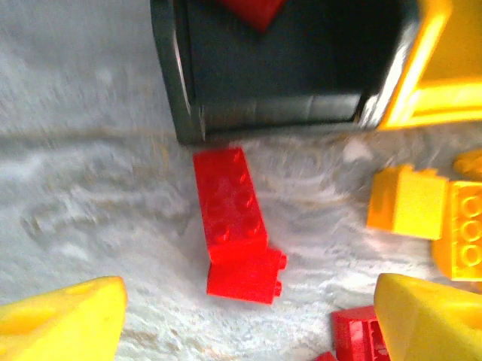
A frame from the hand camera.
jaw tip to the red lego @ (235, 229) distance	60 mm
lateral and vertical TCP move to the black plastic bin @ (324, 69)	right by 52 mm / up by 53 mm
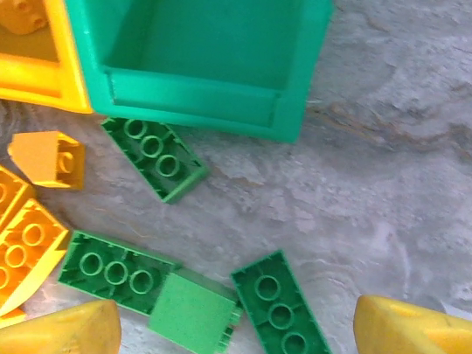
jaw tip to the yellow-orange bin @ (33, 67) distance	184 mm
